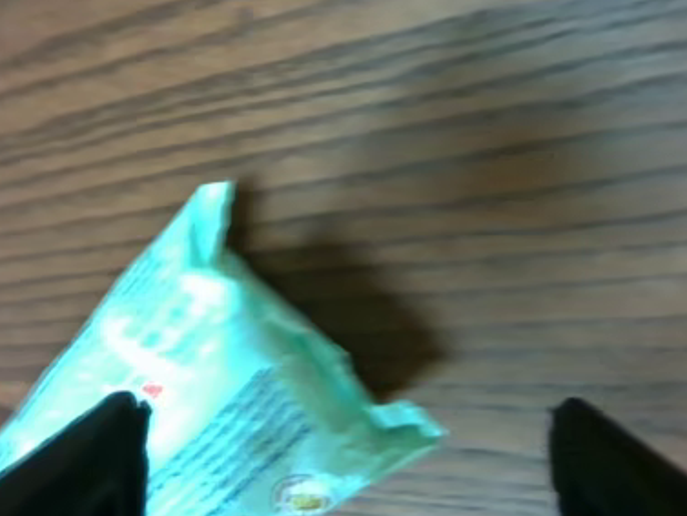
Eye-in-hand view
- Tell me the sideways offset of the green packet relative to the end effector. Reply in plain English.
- My estimate is 2.0 cm to the left.
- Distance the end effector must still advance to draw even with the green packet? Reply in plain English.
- Close to 2.4 cm.
